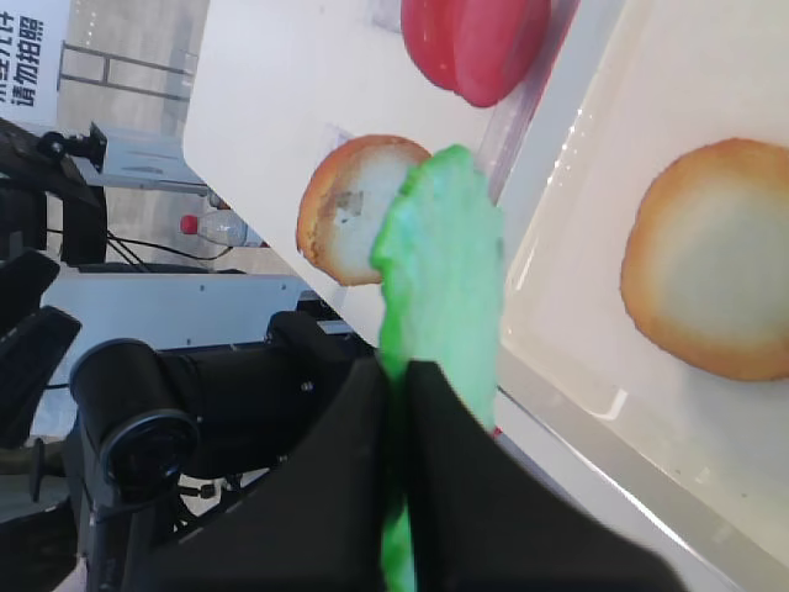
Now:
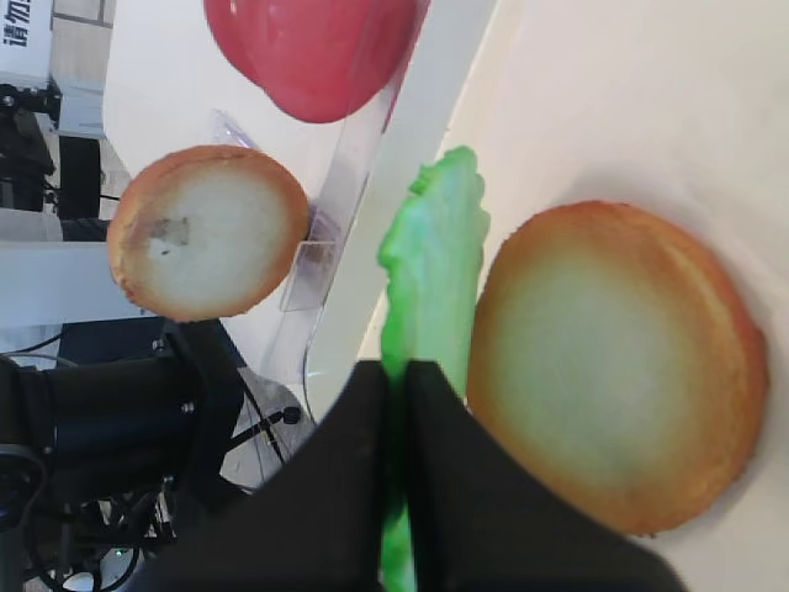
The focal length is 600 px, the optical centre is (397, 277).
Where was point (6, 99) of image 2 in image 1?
[55, 145]
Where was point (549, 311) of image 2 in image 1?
[700, 224]
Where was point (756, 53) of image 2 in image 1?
out of view
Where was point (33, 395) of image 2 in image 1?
[179, 373]
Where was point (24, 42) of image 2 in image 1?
[31, 102]
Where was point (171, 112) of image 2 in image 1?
[272, 134]
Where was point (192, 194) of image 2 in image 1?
[368, 172]
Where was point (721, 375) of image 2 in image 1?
out of view
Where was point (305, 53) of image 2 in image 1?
[483, 50]
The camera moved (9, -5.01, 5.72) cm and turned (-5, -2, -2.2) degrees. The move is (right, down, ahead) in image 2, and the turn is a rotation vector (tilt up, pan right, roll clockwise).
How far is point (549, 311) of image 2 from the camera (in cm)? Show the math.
Same point in image 1: (700, 224)
Lens distortion: small
With the camera's turn undone = (700, 224) rotated by (5, 2, 2.2) degrees = (733, 182)
Shift in x = 733 − 549 = 184 px
Pixels from centre = 733 − 397 = 336 px
Depth = (focal length × move right − pixels from centre × move ahead) ÷ shift = (600 × 9 − 336 × 5.72) ÷ 184 = (5400 − 1921.92) ÷ 184 = 3478.08 ÷ 184 = 18.9 cm
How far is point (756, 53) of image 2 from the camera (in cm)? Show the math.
Same point in image 1: out of view, so can't triangulate
Depth ≈ 16.0 cm
